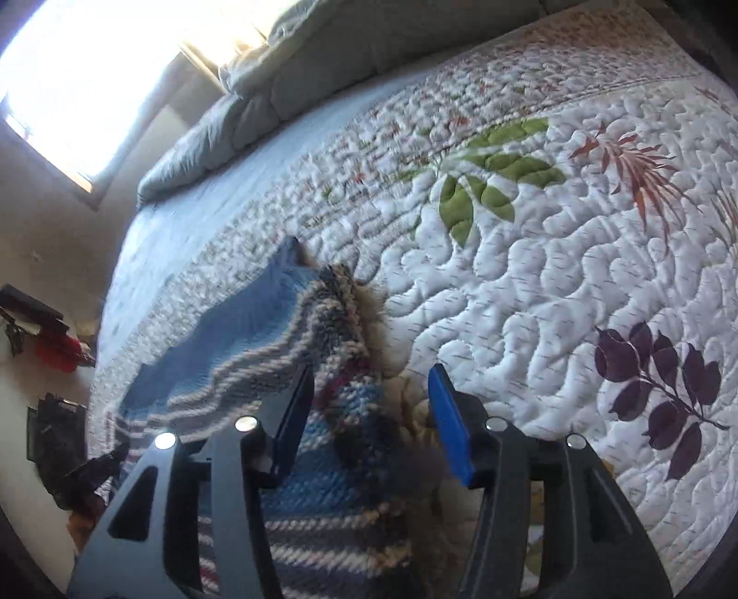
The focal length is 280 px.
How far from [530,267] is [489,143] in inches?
3.96

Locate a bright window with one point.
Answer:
[83, 69]

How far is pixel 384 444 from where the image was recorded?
0.095m

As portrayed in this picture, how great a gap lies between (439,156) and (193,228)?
50.0 cm

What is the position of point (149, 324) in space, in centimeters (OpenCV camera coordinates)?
(-43.0, 4.1, 42.4)

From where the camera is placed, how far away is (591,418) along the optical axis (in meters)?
0.082

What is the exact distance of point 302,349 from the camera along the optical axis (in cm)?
13.1

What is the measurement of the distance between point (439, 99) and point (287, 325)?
22.7 centimetres

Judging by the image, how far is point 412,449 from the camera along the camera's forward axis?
0.379 feet

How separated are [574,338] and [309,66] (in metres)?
0.484

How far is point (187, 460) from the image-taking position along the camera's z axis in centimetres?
5.7

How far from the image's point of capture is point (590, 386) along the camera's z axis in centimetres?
8.7

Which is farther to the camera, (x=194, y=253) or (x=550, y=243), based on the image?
(x=194, y=253)

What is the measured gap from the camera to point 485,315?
12.5 cm

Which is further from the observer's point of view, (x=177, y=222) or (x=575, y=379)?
(x=177, y=222)

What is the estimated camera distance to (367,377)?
11.1 centimetres

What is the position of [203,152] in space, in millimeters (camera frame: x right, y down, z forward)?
(-403, -363, 524)

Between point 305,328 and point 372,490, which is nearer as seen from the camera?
point 372,490
